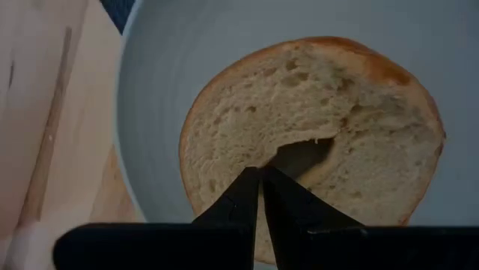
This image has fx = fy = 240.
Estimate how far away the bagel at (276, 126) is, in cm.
8.9
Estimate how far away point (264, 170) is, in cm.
10.1
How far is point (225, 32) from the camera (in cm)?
10.8
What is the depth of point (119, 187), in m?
0.154
